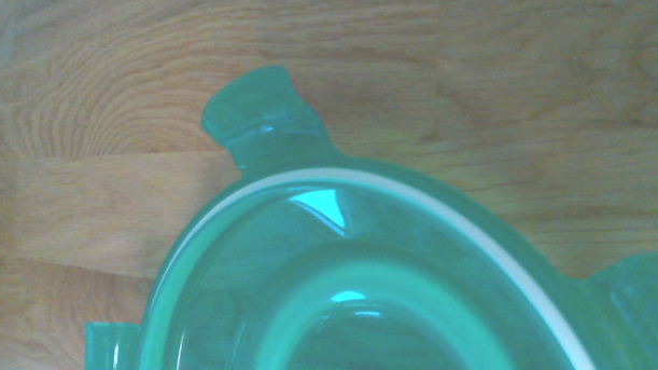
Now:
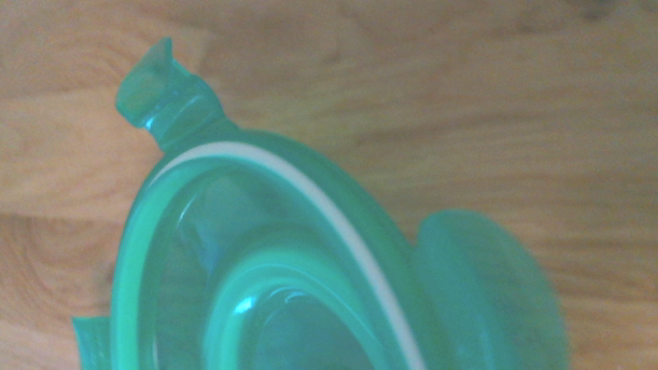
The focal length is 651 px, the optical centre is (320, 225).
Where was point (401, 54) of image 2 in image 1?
[503, 137]
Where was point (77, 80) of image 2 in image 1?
[164, 140]
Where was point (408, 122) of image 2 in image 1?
[509, 206]
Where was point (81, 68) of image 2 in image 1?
[169, 129]
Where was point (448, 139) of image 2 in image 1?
[553, 227]
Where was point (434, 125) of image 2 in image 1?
[538, 212]
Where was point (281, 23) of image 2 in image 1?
[375, 97]
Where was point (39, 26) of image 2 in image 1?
[129, 86]
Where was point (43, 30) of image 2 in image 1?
[133, 90]
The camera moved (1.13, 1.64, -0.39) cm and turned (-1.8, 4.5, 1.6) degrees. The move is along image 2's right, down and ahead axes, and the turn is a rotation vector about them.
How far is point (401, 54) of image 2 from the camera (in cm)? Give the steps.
Same point in image 1: (503, 137)
Lens distortion: small
With the camera's turn undone = (503, 137) rotated by (1.8, -4.5, -1.6) degrees = (447, 114)
Shift in y = 114 - 54 = 60 px
Pixels from centre = 114 - 225 = -111 px
Depth = (focal length · move down - pixels from centre · move ahead) / shift = (651 · 1.64 - (-111) · (-0.39)) / 60 = (1067.64 - 43.29) / 60 = 1024.35 / 60 = 17.1 cm
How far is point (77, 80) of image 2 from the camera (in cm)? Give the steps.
Same point in image 1: (164, 140)
Lens distortion: small
With the camera's turn undone = (164, 140) rotated by (1.8, -4.5, -1.6) degrees = (105, 122)
Shift in y = 122 - 80 = 42 px
Pixels from centre = 122 - 225 = -103 px
Depth = (focal length · move down - pixels from centre · move ahead) / shift = (651 · 1.64 - (-103) · (-0.39)) / 42 = (1067.64 - 40.17) / 42 = 1027.47 / 42 = 24.5 cm
